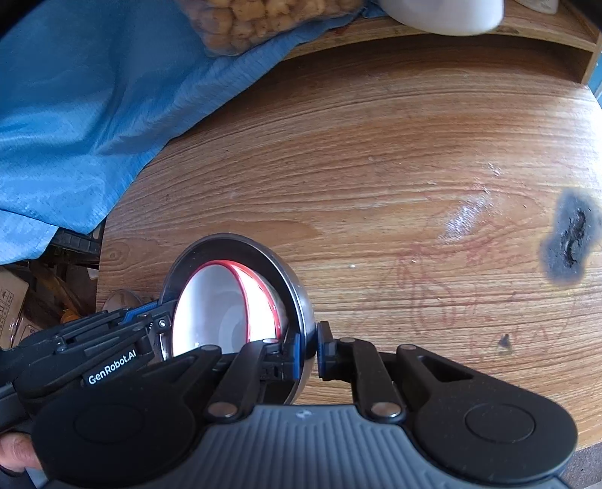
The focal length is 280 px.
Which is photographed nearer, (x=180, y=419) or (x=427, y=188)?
(x=180, y=419)

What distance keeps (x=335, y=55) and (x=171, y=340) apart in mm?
341

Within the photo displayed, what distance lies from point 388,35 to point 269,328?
254 mm

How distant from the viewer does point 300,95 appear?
0.275 meters

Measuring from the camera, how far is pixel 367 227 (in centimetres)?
22.3

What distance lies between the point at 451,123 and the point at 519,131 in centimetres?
6.9

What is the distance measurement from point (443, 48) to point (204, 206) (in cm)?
33.2

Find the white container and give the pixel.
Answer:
[444, 14]

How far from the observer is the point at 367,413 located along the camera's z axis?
0.179ft

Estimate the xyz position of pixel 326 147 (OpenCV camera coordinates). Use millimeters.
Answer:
(20, -109, 251)

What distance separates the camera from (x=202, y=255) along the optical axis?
167mm

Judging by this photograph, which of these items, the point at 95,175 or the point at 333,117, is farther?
the point at 95,175

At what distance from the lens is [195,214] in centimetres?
30.0

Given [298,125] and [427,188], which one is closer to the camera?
[427,188]

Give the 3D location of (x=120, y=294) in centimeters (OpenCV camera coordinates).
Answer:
(-22.2, 4.0, 28.2)

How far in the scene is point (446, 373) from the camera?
0.071 metres

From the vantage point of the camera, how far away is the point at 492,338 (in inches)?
6.64

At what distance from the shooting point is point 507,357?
160 mm
